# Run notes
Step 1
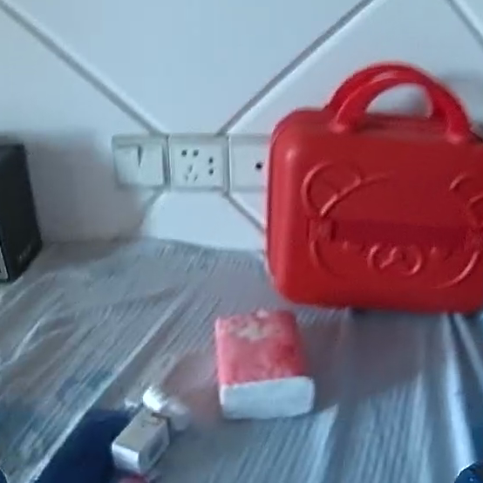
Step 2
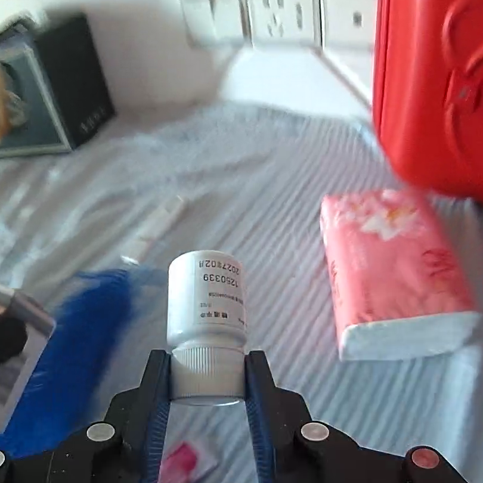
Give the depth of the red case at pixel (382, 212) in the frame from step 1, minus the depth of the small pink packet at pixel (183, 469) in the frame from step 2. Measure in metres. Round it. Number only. 0.38
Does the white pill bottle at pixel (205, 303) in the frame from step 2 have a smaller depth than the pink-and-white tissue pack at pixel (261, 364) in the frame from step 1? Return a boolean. True
